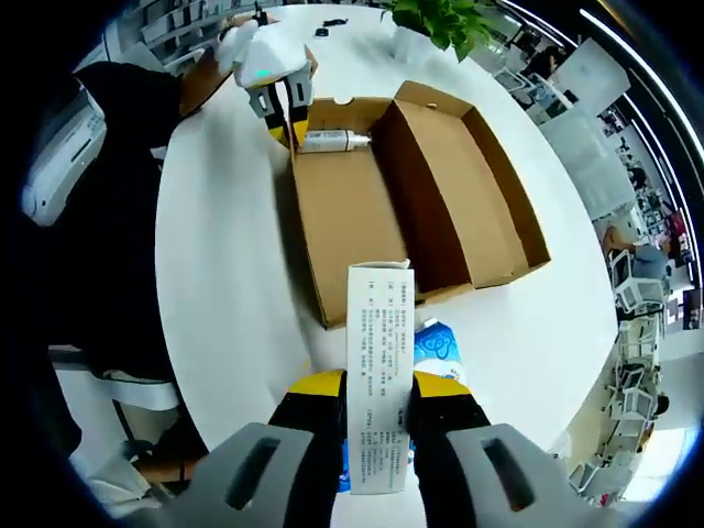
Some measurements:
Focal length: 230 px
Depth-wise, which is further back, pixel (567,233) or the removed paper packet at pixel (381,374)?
pixel (567,233)
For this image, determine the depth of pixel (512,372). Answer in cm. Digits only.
31.5
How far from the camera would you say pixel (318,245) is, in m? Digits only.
0.290
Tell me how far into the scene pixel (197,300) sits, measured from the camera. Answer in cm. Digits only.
23.8
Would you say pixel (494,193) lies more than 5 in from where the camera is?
Yep.
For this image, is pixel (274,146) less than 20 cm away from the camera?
Nope.
